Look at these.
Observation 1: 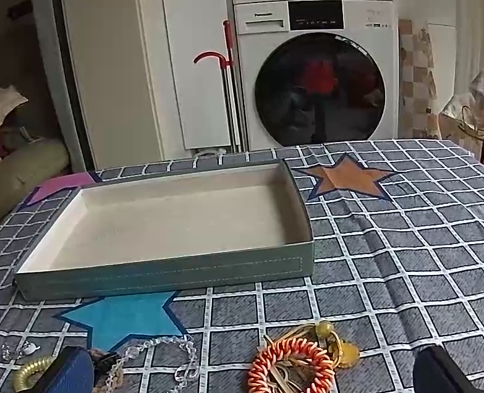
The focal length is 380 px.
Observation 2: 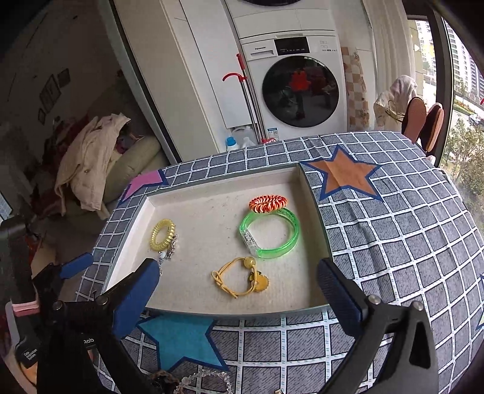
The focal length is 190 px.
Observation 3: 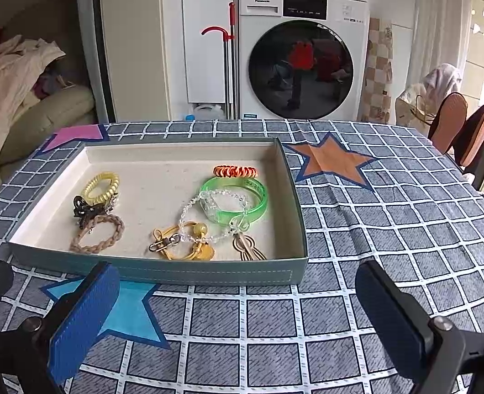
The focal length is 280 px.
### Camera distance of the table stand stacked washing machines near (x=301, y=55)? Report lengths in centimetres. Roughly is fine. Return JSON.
{"estimate_cm": 114}

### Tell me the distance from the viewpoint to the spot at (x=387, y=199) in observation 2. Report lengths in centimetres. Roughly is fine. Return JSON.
{"estimate_cm": 21}

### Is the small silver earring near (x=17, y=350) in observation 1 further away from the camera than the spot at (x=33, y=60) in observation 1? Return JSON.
{"estimate": false}

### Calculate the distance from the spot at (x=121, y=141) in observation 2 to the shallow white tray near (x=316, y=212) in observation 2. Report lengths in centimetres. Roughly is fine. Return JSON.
{"estimate_cm": 118}

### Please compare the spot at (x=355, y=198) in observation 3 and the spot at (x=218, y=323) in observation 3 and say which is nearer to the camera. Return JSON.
{"estimate": "spot at (x=218, y=323) in observation 3"}

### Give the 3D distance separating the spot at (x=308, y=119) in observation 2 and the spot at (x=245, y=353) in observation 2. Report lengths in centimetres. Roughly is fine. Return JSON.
{"estimate_cm": 126}

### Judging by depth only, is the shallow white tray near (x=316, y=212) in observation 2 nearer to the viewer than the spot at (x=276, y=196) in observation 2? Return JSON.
{"estimate": true}

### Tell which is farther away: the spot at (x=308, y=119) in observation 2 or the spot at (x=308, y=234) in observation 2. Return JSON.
{"estimate": "spot at (x=308, y=119) in observation 2"}

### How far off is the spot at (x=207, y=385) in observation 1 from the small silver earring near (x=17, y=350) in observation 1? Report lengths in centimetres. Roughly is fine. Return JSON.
{"estimate_cm": 18}

